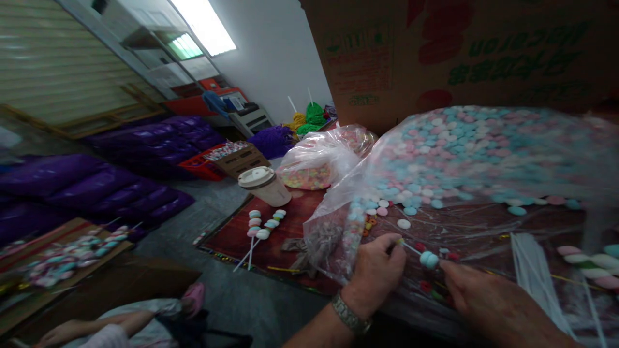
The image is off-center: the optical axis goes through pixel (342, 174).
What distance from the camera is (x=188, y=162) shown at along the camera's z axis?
177.6cm

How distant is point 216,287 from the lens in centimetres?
84.6

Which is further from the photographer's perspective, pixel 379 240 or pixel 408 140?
pixel 408 140

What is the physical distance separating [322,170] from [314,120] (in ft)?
5.00

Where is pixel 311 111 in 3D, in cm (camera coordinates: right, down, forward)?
(-35.8, -96.6, 180.2)

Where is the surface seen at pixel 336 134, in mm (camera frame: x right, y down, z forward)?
(-20, -202, 591)

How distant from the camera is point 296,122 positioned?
6.319 ft

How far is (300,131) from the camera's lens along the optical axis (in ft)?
5.85

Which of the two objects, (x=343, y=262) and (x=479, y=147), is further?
(x=479, y=147)

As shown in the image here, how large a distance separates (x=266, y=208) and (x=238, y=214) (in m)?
0.08

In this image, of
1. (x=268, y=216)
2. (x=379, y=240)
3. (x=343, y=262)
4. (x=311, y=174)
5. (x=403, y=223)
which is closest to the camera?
(x=379, y=240)

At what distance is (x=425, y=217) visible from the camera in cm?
35.2

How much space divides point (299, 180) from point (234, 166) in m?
1.43

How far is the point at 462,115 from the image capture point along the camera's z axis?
16.35 inches

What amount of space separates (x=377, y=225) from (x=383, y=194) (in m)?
0.10

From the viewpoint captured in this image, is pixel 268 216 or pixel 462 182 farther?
pixel 268 216

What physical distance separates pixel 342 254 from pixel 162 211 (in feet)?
5.95

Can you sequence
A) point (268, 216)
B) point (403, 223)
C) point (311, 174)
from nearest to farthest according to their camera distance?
1. point (403, 223)
2. point (268, 216)
3. point (311, 174)

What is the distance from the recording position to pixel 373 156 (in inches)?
16.79

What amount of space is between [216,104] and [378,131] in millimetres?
2086

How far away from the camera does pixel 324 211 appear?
317 mm

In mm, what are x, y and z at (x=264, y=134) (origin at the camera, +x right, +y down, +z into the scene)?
(-989, -670, 1980)

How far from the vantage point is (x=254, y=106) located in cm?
216.4
